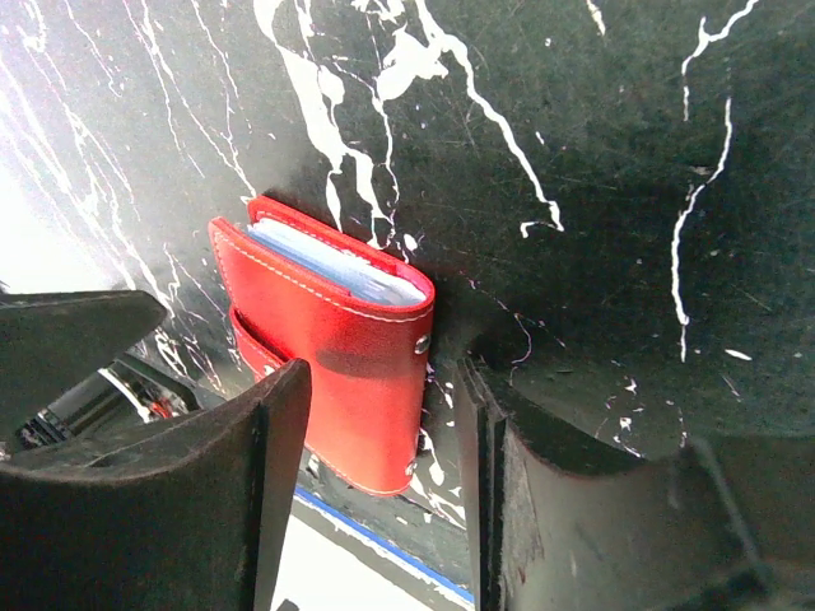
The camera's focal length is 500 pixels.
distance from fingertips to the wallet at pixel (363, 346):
14 mm
